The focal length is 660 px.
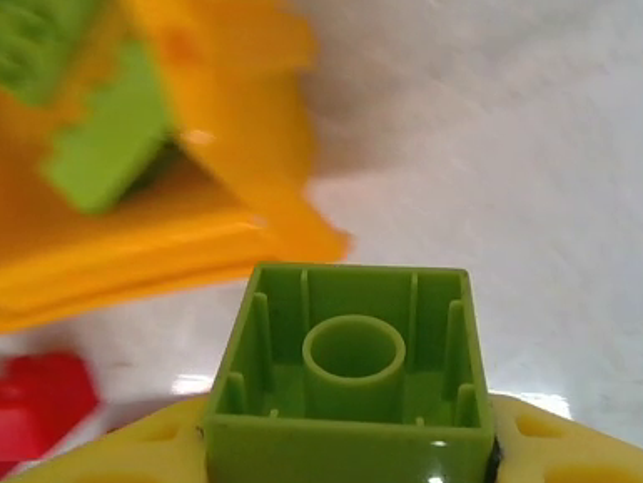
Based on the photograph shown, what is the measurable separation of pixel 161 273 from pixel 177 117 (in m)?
0.07

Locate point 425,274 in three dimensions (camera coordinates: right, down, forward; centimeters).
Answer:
(1.5, 0.5, 9.5)

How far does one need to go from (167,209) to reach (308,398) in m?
0.10

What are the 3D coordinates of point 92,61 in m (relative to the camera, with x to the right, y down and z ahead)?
(-0.069, -0.055, 0.196)

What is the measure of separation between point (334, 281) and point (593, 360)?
0.390ft

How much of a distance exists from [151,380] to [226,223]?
103 mm

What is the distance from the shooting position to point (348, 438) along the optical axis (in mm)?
71

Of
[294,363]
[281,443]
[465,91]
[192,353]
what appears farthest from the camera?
[192,353]

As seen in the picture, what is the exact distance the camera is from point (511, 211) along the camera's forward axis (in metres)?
0.18

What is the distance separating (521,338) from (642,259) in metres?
0.04

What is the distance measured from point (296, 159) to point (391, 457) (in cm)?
10.1

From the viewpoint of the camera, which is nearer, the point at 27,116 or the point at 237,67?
the point at 237,67

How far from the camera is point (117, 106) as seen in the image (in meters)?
0.16

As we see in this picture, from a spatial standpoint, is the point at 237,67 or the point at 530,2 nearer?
the point at 237,67

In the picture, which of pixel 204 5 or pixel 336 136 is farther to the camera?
pixel 336 136

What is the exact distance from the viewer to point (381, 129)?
0.18 m

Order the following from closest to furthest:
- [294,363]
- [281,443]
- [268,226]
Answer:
[281,443] → [294,363] → [268,226]

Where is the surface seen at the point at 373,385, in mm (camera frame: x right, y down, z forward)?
(6, 18, 82)

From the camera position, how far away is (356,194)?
0.19 meters

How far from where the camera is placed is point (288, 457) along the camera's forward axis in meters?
0.07

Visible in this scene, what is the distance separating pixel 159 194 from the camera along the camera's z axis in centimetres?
18.6

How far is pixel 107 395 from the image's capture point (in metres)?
0.24

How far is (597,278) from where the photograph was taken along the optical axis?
0.581ft
